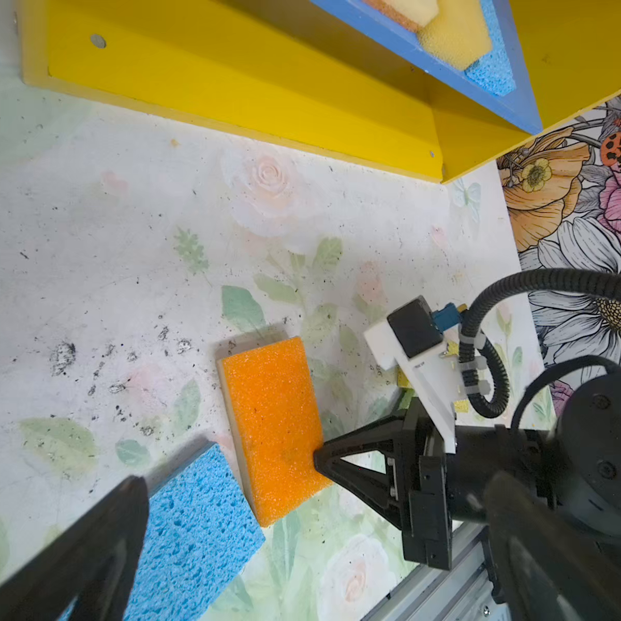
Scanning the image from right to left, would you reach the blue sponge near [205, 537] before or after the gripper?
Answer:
after
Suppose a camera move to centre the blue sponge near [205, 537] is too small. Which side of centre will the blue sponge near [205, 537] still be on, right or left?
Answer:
left
